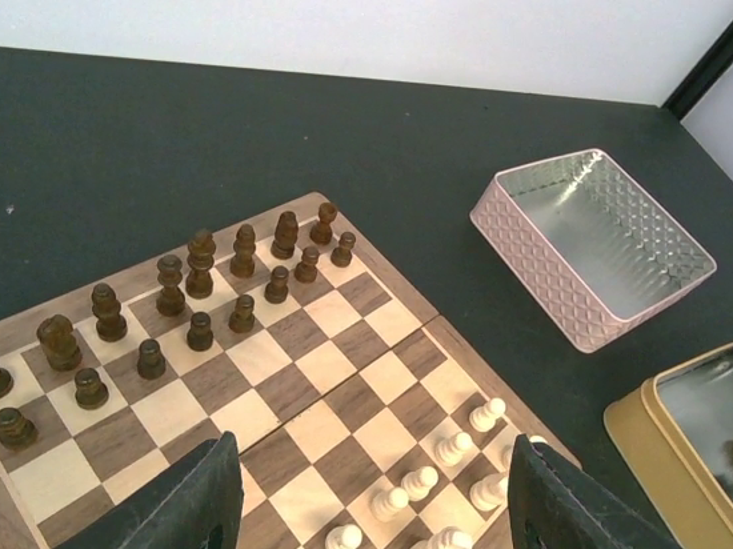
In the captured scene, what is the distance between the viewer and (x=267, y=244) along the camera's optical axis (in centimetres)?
38.2

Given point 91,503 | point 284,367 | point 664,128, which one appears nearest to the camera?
point 91,503

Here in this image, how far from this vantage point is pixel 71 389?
11.14 inches

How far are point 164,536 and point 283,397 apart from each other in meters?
0.254

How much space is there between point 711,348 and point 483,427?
29.5cm

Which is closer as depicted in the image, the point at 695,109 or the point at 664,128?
the point at 664,128

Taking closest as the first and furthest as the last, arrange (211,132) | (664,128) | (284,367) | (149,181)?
(284,367) → (149,181) → (211,132) → (664,128)

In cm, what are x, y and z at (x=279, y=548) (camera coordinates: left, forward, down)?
(4.5, 26.3, 14.0)

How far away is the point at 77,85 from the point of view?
18.34 inches

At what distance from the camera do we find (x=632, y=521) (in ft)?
0.202

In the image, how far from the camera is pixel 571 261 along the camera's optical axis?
501 millimetres

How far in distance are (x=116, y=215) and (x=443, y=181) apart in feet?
0.977

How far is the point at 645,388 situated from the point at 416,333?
16.7 centimetres

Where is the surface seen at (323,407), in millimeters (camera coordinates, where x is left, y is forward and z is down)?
(26, 316, 81)

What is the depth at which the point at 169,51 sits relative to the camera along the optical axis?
0.536 m

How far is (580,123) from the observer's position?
683 millimetres

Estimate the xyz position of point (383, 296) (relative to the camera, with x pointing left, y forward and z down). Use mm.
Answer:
(-12, 380, 16)

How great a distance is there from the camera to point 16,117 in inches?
16.66

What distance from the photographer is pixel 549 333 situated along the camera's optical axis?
1.440ft

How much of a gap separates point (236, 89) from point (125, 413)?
35.4 centimetres

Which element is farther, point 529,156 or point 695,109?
point 695,109

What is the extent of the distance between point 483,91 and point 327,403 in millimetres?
492
